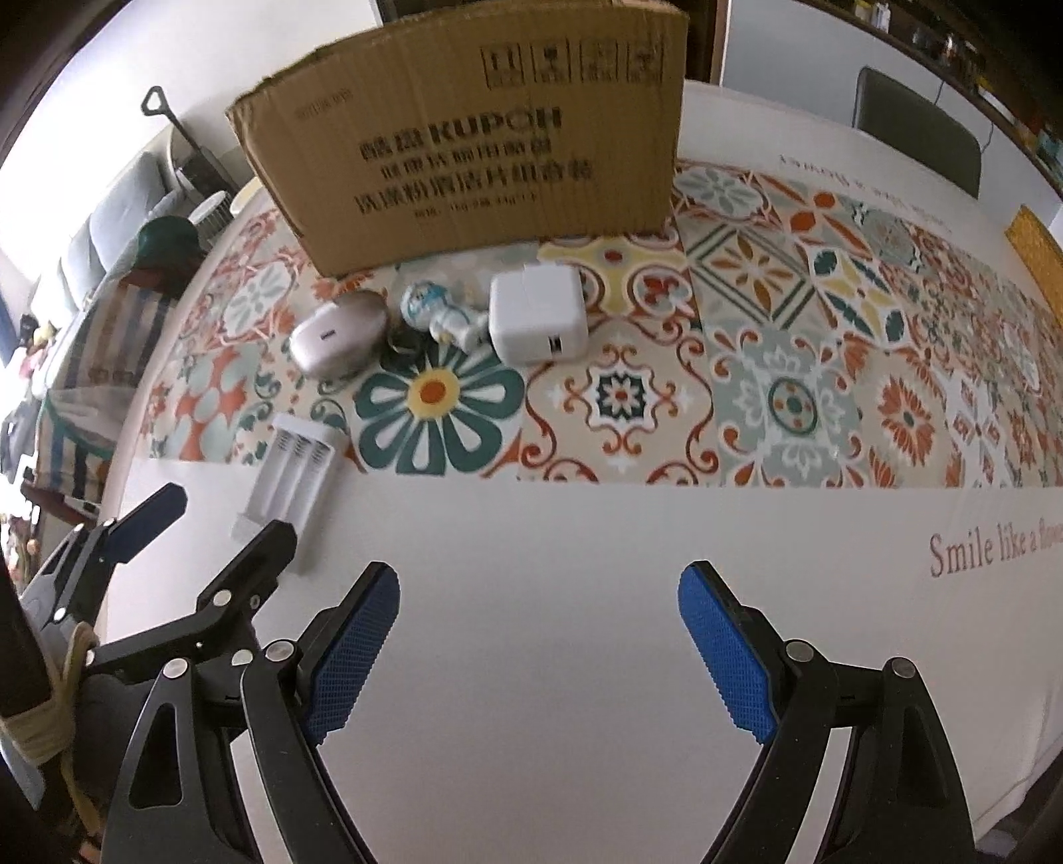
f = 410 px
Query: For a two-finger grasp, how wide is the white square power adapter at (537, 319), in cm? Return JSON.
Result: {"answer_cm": 4.3}
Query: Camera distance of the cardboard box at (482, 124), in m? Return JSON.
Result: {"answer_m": 0.150}
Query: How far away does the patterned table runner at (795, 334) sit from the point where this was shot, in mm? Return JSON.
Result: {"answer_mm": 195}
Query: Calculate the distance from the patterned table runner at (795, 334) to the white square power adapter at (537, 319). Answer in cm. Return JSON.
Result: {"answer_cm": 15.0}
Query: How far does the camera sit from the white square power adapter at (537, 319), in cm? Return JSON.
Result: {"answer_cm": 17.5}
